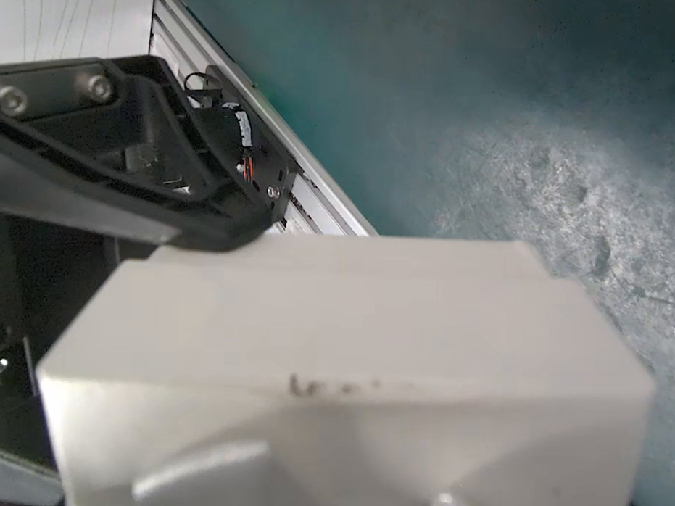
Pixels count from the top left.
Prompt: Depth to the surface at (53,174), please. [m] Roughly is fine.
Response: The surface at (53,174) sits about 0.10 m away.

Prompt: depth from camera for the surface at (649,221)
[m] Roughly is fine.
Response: It's 0.23 m away.

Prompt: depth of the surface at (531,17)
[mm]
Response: Approximately 248 mm.

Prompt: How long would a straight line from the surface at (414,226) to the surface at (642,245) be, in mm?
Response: Straight line: 142 mm.

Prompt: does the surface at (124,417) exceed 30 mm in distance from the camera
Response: yes

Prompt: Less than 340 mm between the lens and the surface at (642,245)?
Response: yes

